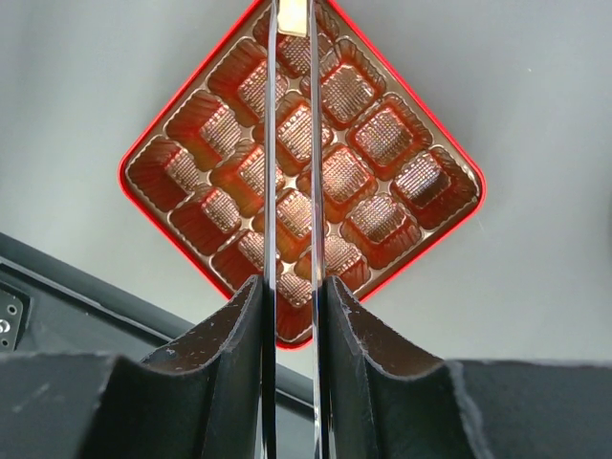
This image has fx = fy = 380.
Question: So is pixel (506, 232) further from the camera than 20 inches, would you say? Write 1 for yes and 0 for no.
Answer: 0

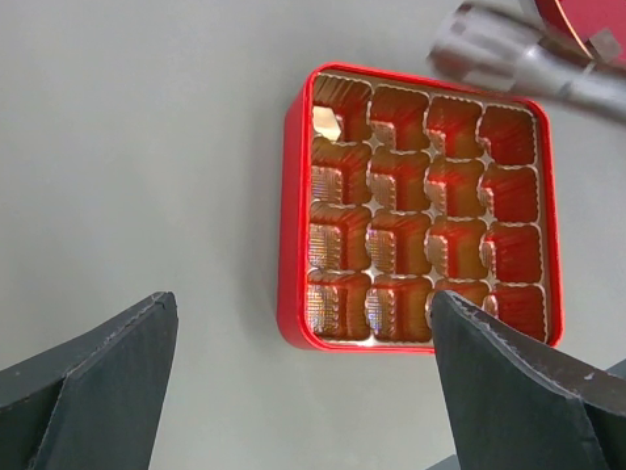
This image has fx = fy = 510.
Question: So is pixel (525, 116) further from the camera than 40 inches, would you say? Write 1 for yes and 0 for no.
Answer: 0

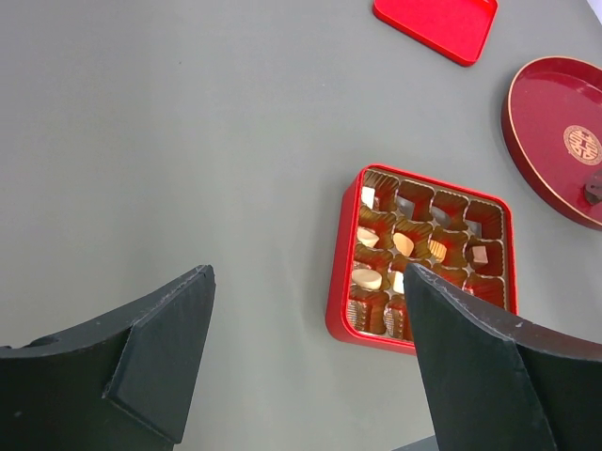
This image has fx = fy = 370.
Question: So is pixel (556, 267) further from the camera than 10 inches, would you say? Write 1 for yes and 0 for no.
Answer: 1

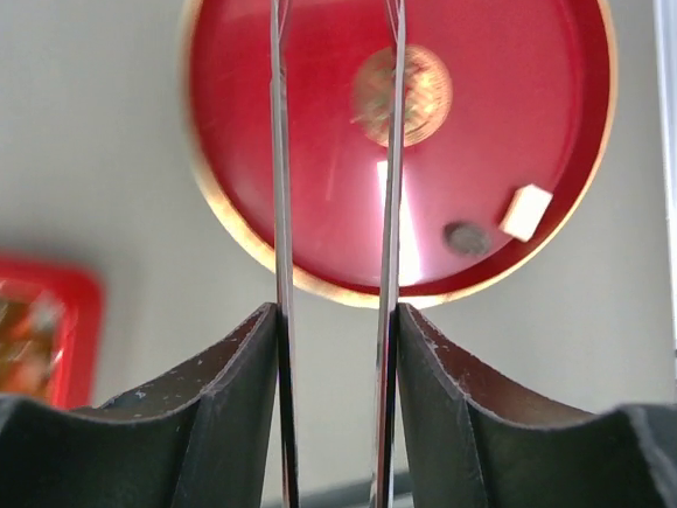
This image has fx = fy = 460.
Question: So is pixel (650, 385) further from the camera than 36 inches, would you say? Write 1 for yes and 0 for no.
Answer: 0

